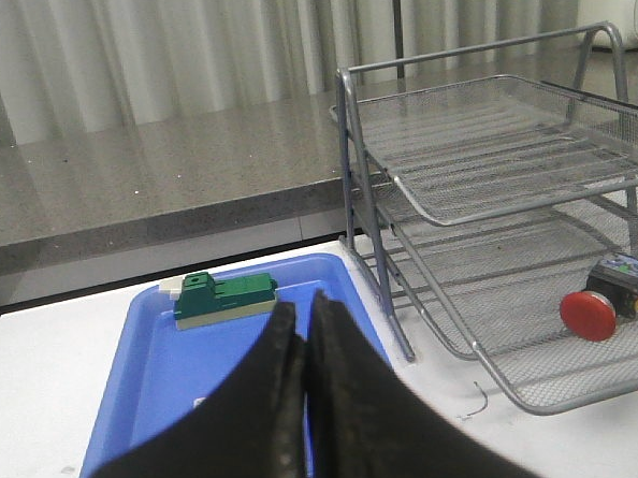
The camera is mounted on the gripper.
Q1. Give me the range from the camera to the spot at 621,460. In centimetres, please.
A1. 39.1 centimetres

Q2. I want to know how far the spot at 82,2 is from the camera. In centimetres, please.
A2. 110.9 centimetres

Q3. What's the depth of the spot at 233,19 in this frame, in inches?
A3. 47.3 inches

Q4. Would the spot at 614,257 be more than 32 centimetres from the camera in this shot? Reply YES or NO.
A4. YES

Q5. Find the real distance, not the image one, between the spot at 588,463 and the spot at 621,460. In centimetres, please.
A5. 2.4 centimetres

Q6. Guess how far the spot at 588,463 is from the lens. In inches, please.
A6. 15.4 inches

